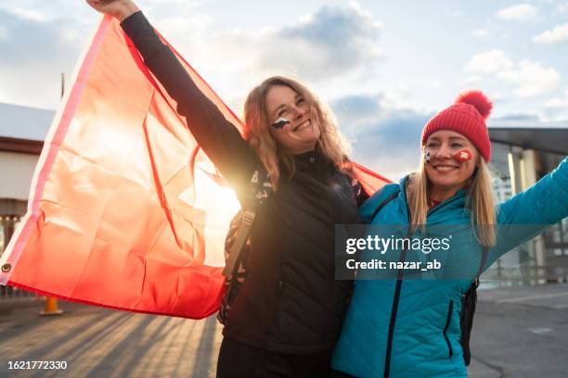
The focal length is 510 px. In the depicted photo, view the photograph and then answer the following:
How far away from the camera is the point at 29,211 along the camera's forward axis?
7.72 ft

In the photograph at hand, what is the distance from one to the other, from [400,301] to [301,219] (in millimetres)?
520

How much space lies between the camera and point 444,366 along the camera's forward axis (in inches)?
77.5

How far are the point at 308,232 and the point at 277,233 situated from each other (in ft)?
0.44

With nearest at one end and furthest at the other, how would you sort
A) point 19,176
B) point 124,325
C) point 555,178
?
1. point 555,178
2. point 124,325
3. point 19,176

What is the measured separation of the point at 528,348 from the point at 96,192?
21.6 feet

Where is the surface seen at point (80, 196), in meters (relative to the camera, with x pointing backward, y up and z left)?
(-2.53, -0.04, 1.02)

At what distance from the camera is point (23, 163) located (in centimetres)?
1398

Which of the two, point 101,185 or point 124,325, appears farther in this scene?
point 124,325

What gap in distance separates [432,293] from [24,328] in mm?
9707

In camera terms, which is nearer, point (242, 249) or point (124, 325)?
point (242, 249)

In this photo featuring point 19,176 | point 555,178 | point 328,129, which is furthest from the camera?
point 19,176

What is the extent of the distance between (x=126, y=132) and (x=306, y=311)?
4.60 ft

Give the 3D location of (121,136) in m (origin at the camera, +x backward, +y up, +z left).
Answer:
(-2.70, 0.28, 0.87)

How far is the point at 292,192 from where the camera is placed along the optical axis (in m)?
2.21

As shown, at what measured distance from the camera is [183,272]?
276 cm

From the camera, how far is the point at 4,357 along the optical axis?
709 cm

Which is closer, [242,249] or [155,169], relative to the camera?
[242,249]

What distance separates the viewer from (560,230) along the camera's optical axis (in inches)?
673

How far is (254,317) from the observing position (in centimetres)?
209

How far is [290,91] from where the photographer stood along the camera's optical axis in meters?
2.48

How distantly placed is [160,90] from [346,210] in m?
1.26

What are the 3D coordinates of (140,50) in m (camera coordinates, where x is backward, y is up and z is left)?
(-2.26, 0.62, 0.64)
